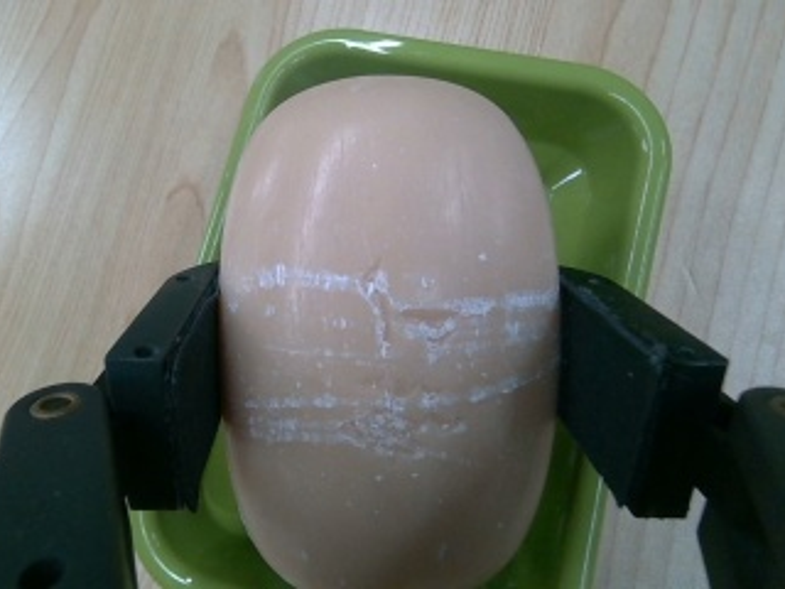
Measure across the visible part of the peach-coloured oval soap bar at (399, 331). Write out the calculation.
Actual span ≈ 5.2 cm
Edges: (222, 331), (555, 331)
Span in pixels = 555 - 222 = 333 px
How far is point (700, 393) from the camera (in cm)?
6.7
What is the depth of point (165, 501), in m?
0.073
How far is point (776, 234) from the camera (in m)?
0.136
